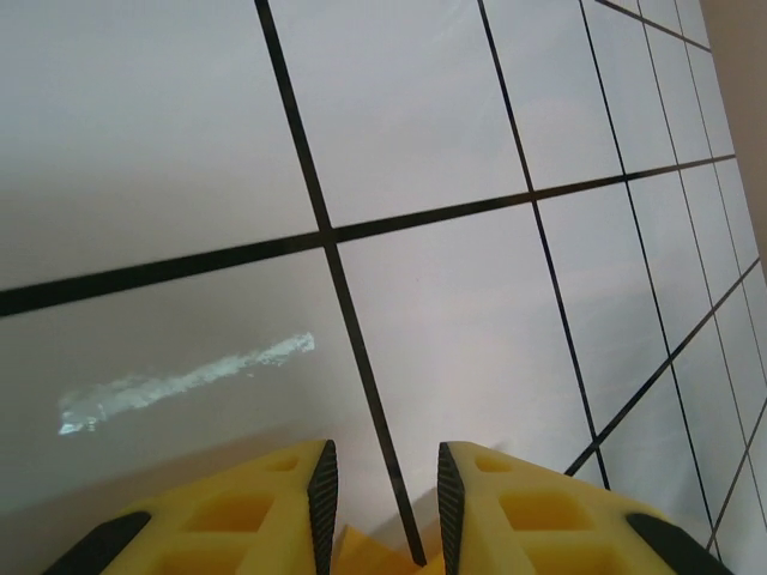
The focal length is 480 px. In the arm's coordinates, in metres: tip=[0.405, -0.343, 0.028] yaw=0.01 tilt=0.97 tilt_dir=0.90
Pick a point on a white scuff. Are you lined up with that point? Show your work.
White scuff: at (180, 383)
Going straight down, the gripper lands at: (335, 456)
Error right in the picture: about -0.036 m
Error up in the picture: about 0.015 m
Picture right, in the arm's axes = (cos(yaw), sin(yaw)) = (cos(0.01), sin(0.01)) = (1.000, 0.010)
Picture up, in the arm's axes = (-sin(yaw), cos(yaw)) = (-0.010, 1.000)
Move = error right * picture right + error up * picture up = -0.036 * (1.000, 0.010) + 0.015 * (-0.010, 1.000) = (-0.036, 0.015) m
Goal = tip + move = (0.405, -0.343) + (-0.036, 0.015) = (0.369, -0.328) m
Distance to move = sqrt((-0.036)^2 + 0.015^2) = 0.039 m
Lined up (within 0.02 m)? 0.039 >= 0.02, so no
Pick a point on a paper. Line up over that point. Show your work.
Paper: at (360, 554)
Going straight down, the gripper lands at: (335, 456)
Error right in the picture: about 0.008 m
Error up in the picture: about -0.021 m
Picture right, in the arm's axes = (cos(yaw), sin(yaw)) = (cos(0.01), sin(0.01)) = (1.000, 0.010)
Picture up, in the arm's axes = (-sin(yaw), cos(yaw)) = (-0.010, 1.000)
Move = error right * picture right + error up * picture up = 0.008 * (1.000, 0.010) + (-0.021) * (-0.010, 1.000) = (0.008, -0.021) m
Goal = tip + move = (0.405, -0.343) + (0.008, -0.021) = (0.413, -0.364) m
Distance to move = sqrt(0.008^2 + (-0.021)^2) = 0.022 m
Lined up before moving (within 0.02 m)? 0.022 >= 0.02, so no
